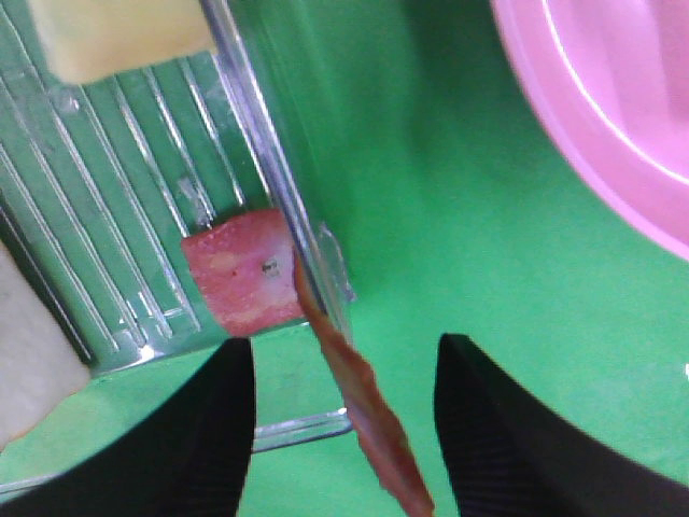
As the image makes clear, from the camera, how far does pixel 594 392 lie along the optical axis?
194 millimetres

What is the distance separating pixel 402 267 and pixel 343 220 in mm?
26

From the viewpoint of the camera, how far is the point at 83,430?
211 millimetres

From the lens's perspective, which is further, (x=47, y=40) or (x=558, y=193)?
(x=558, y=193)

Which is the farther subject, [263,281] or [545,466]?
[263,281]

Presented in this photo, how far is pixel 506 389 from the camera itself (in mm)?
92

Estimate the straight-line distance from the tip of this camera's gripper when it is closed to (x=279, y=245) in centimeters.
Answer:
6.3

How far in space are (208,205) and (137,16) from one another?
9.0 centimetres

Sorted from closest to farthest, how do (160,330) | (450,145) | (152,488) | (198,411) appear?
(152,488), (198,411), (450,145), (160,330)

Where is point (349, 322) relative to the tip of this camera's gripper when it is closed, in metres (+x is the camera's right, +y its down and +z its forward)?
(0.003, -0.001, 0.063)

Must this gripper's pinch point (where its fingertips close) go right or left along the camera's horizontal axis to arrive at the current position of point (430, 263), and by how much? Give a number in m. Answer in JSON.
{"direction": "right", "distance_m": 0.029}

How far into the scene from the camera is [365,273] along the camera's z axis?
18.0 centimetres

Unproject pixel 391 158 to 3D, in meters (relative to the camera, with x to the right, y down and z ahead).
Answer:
(0.015, -0.024, 0.164)

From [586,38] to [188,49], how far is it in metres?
0.104

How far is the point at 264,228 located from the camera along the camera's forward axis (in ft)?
0.556

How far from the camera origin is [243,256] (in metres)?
0.172

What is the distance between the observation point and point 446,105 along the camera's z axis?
157 mm

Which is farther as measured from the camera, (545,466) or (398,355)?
(398,355)

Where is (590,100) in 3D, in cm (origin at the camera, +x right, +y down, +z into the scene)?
(6.8, -3.7, 14.8)

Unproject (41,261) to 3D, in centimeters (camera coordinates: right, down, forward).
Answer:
(-10.2, 0.9, 18.1)

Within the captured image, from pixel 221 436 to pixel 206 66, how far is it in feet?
0.350

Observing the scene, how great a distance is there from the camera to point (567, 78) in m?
0.143

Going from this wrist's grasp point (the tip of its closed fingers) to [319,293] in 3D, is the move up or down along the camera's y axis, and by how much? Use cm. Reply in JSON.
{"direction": "up", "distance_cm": 1.8}

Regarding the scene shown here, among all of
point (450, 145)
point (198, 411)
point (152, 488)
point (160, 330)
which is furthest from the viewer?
point (160, 330)

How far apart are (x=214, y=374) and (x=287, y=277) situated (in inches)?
3.25

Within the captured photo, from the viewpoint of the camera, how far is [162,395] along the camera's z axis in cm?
20.3

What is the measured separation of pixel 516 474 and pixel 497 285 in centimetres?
11.0
